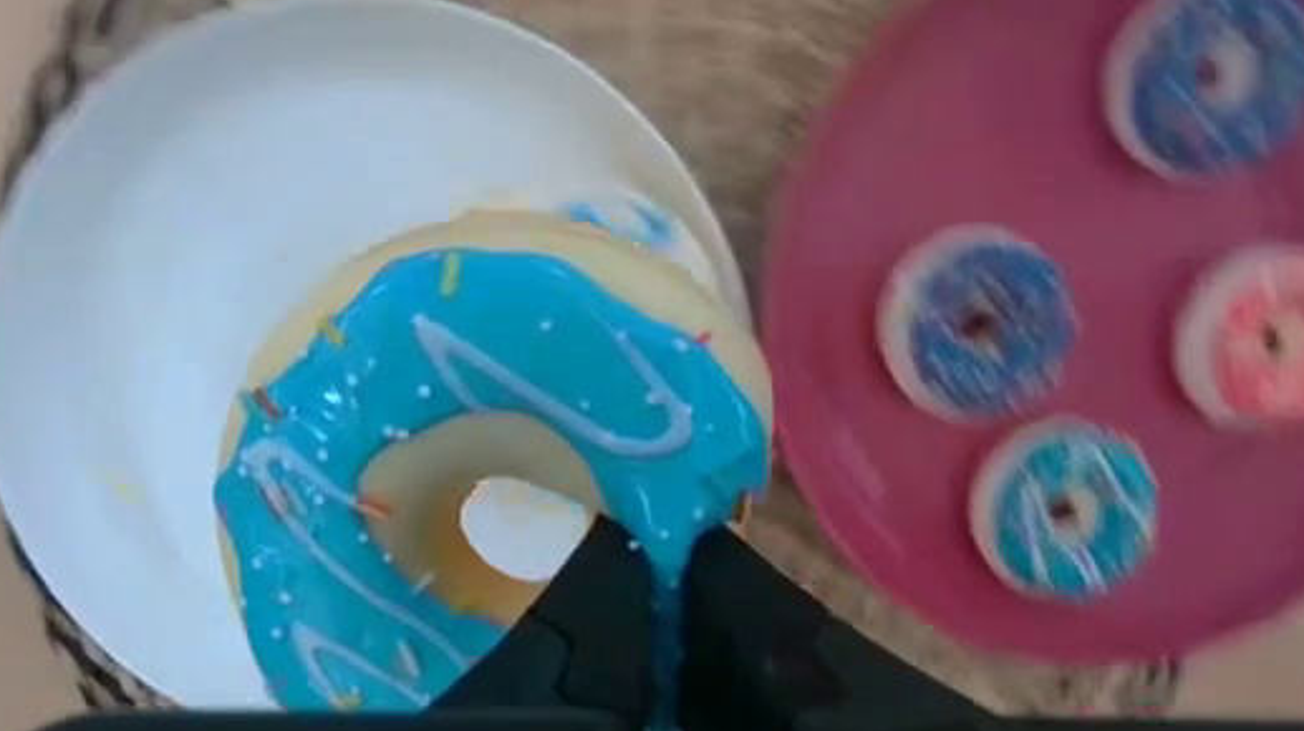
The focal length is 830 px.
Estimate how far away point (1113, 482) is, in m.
0.22
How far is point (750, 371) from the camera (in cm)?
9.6
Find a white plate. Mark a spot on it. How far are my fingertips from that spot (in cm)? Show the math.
Where the fingertips would meet: at (653, 574), depth ≈ 10.9 cm
White plate: at (142, 308), depth ≈ 21.6 cm
Ahead = object depth − fingertip depth = 21.6 − 10.9 = 10.7 cm
Right of the fingertips ≈ -12.4 cm
Down from the fingertips ≈ -5.2 cm
Total distance = √(ahead² + right² + down²) = √(10.7² + (-12.4)² + (-5.2)²) = 17.2 cm
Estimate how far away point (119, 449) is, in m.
0.22
